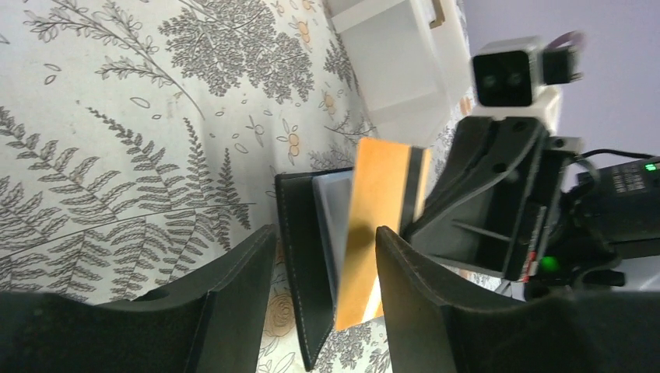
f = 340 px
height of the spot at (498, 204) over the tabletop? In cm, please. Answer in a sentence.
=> It's 11.7 centimeters up.
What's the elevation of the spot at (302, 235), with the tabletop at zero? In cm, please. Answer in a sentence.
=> It's 4.0 centimeters up.
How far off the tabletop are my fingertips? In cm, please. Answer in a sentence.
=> I'd estimate 6.8 centimeters.
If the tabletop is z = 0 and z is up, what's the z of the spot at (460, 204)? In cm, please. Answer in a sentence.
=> It's 10.5 centimeters up.
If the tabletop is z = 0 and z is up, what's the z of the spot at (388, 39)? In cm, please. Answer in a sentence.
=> Its height is 4.5 centimeters.
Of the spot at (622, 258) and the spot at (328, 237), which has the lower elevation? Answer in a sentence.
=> The spot at (328, 237) is lower.
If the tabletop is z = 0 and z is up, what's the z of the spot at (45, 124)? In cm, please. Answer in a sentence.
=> It's 0.0 centimeters up.
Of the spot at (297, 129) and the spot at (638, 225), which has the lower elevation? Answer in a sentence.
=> The spot at (297, 129) is lower.
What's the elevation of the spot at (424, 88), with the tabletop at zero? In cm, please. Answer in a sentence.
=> It's 6.3 centimeters up.
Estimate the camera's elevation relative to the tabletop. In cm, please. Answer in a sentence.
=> The camera is at 16.2 centimeters.
